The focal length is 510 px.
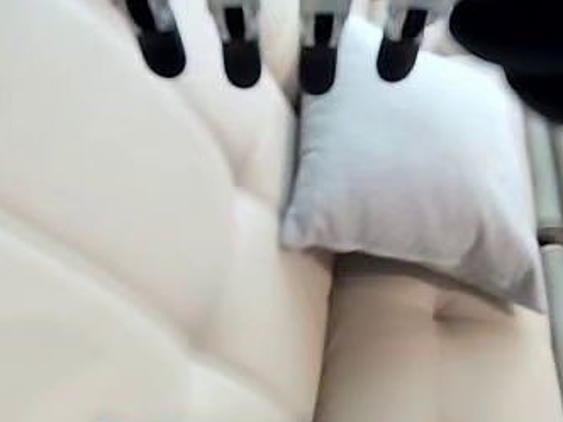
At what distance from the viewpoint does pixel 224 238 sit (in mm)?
546

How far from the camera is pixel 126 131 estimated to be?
446 mm

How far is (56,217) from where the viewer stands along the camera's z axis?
382 mm

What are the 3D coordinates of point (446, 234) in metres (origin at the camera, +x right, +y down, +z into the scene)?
(0.220, 0.031, 0.675)

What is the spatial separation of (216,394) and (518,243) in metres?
0.446

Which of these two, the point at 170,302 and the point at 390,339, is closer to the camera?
the point at 170,302

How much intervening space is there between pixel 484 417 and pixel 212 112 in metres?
0.547

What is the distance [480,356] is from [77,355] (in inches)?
22.95

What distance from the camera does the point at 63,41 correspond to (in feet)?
1.342

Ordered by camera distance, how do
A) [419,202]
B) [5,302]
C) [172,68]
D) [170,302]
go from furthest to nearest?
1. [419,202]
2. [170,302]
3. [5,302]
4. [172,68]

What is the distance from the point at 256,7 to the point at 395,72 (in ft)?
0.333

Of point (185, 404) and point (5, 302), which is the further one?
point (185, 404)

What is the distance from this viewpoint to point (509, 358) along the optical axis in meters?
0.748

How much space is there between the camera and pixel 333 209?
631 millimetres

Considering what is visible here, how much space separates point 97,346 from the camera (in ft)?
1.279

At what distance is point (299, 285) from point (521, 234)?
31.5 centimetres

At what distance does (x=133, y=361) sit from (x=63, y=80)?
0.226 metres

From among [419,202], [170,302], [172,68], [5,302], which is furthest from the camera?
[419,202]

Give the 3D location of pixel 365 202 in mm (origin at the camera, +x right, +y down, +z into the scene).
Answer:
(106, -11, 640)

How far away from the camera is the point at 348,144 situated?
2.131 feet

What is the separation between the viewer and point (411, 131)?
2.225ft

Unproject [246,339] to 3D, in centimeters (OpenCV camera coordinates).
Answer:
(-3.7, 13.7, 56.3)

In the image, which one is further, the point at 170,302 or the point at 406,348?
the point at 406,348
